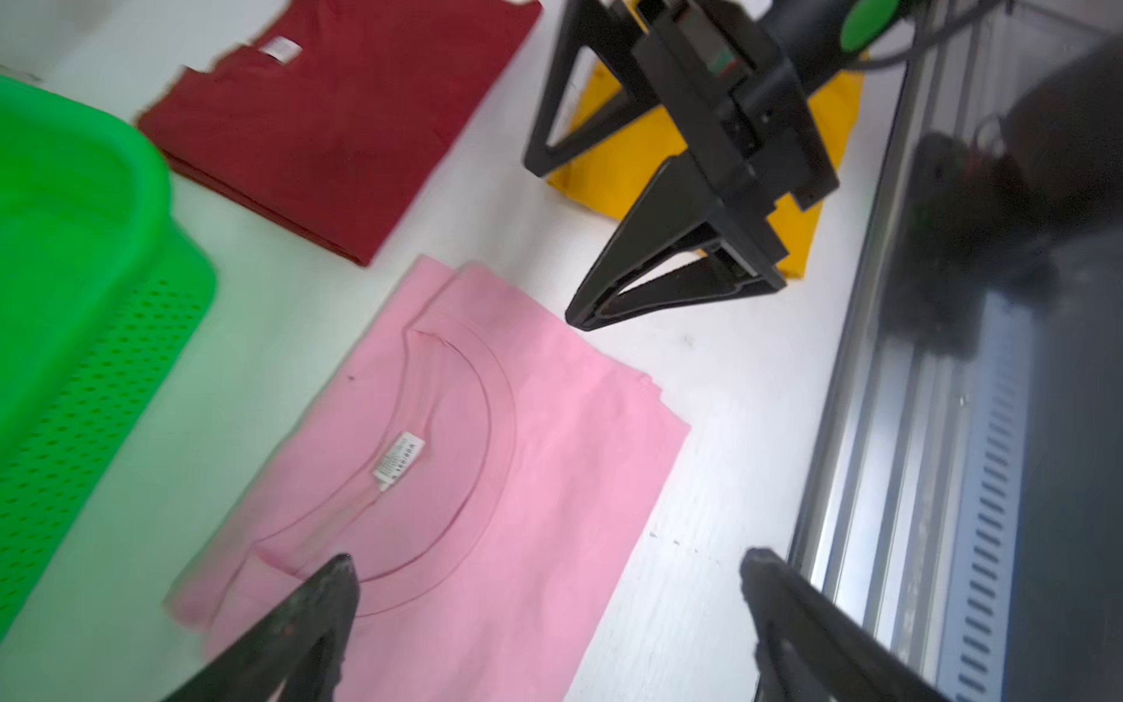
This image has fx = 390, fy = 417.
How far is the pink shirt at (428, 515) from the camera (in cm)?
25.1
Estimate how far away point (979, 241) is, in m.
0.313
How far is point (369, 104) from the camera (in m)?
0.326
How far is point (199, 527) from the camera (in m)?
0.251
